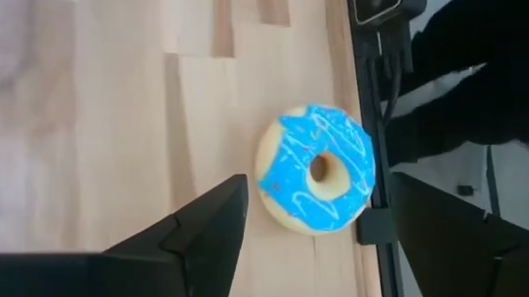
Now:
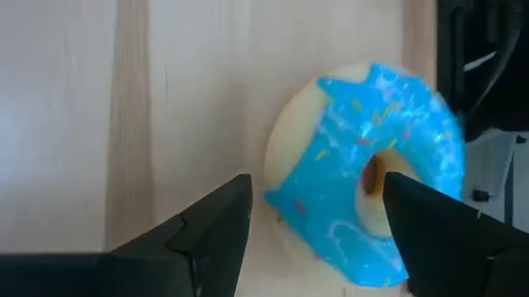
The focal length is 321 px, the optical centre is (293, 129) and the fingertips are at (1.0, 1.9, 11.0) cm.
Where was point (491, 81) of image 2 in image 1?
[392, 102]
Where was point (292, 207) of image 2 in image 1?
[271, 188]
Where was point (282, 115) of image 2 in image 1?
[261, 140]
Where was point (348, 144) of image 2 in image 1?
[298, 151]
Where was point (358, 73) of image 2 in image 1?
[300, 111]
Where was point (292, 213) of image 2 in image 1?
[272, 191]
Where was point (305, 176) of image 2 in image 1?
[276, 170]
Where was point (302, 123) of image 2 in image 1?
[272, 143]
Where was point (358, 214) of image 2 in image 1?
[309, 188]
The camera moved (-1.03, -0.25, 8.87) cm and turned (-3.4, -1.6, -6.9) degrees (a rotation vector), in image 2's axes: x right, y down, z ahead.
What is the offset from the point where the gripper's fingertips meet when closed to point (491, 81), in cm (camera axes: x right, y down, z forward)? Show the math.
Match in image 1: (392, 102)
Lens distortion: small
Without the rotation = (392, 102) rotated by (3.4, 1.6, 6.9) degrees = (406, 95)
Shift in x = 406 - 491 = -85 px
Pixels from centre = 406 - 293 = 113 px
Depth = (focal length × move right - pixels from centre × move ahead) / shift = (321 × (-1.03) - 113 × 8.87) / (-85) = (-330.63 - 1002.31) / (-85) = -1332.94 / (-85) = 15.7 cm
Right of the camera ≈ 9.9 cm
Down from the camera ≈ -2.4 cm
From the fingertips = (right, down, depth) - fingertips = (9.9, -2.4, 15.7) - (1.0, 1.9, 11.0) = (8.9, -4.3, 4.7) cm
Would the fingertips close on that exact spot? no
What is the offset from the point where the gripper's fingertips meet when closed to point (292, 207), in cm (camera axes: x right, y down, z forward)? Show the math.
Match in image 1: (271, 188)
Lens distortion: small
Without the rotation = (271, 188) rotated by (3.4, 1.6, 6.9) degrees = (274, 166)
Shift in y = 166 - 207 = -41 px
Pixels from centre = 166 - 129 = 37 px
Depth = (focal length × move down - pixels from centre × move ahead) / shift = (321 × (-0.25) - 37 × 8.87) / (-41) = (-80.25 - 328.19) / (-41) = -408.44 / (-41) = 10.0 cm
Right of the camera = (x - centre x) × depth / focal length = (292 - 293) × 10.0 / 321 = 0.0 cm
Down from the camera = (y - centre y) × depth / focal length = (207 - 129) × 10.0 / 321 = 2.4 cm
From the fingertips = (right, down, depth) - fingertips = (0.0, 2.4, 10.0) - (1.0, 1.9, 11.0) = (-1.0, 0.5, -1.0) cm
Would the fingertips close on that exact spot? yes
